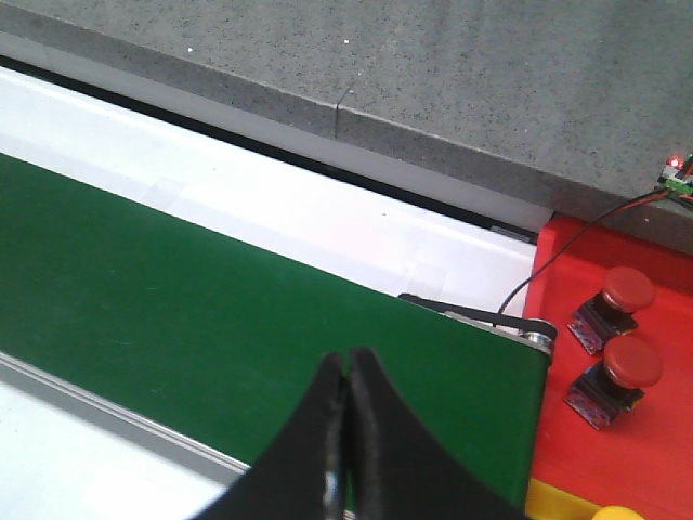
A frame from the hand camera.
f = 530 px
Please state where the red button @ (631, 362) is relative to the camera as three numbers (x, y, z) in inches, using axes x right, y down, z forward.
(7.6, 3.0, 14.2)
